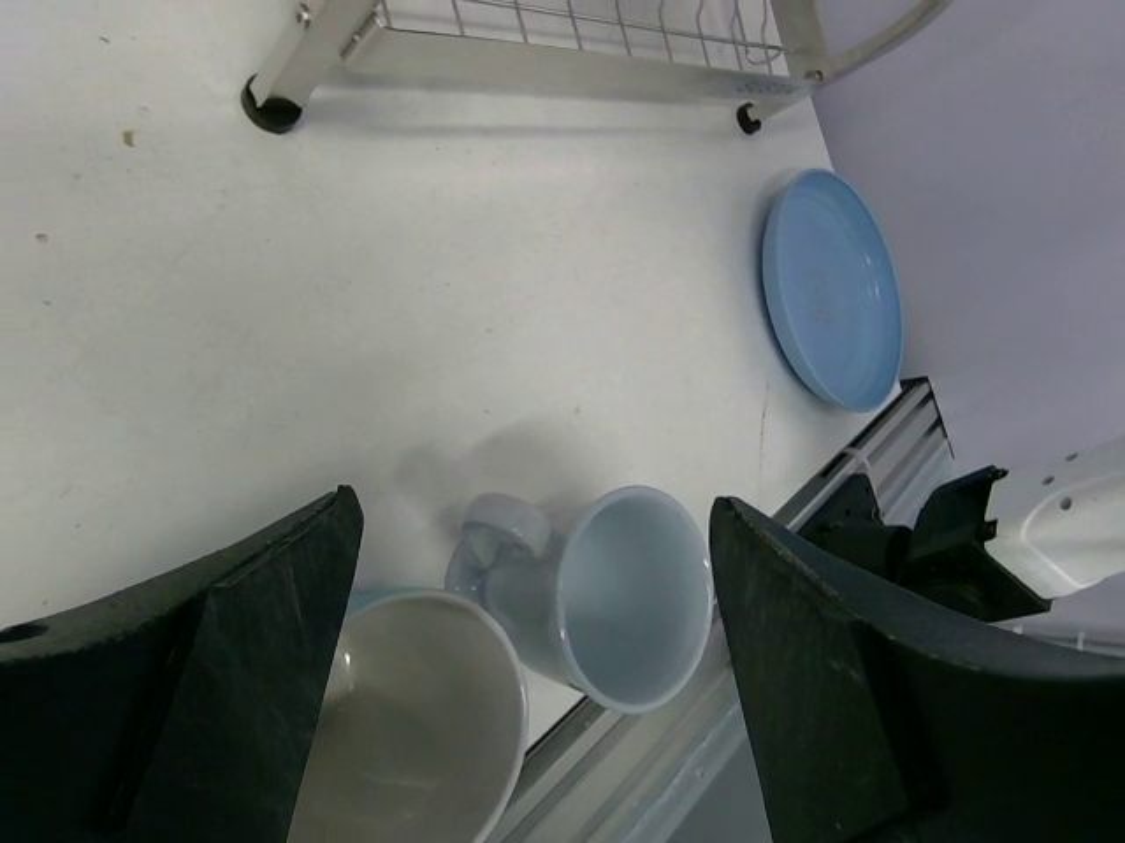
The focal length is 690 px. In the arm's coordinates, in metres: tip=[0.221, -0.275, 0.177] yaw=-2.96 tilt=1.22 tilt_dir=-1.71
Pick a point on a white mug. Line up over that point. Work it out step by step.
White mug: at (603, 606)
Going straight down, the gripper lands at: (274, 536)
Gap right in the picture ≈ 0.135 m
Gap up in the picture ≈ -0.028 m
Picture right, in the arm's axes = (cos(yaw), sin(yaw)) = (cos(-2.96), sin(-2.96)) = (-0.984, -0.181)
Picture up, in the arm's axes = (-sin(yaw), cos(yaw)) = (0.181, -0.984)
Move = gap right × picture right + gap up × picture up = 0.135 × (-0.984, -0.181) + (-0.028) × (0.181, -0.984) = (-0.138, 0.003) m
Goal = tip + move = (0.221, -0.275) + (-0.138, 0.003) = (0.083, -0.272) m
Length of the move = √((-0.138)² + 0.003²) = 0.138 m
Already lined up (within 0.02 m)? 0.138 ≥ 0.02, so no
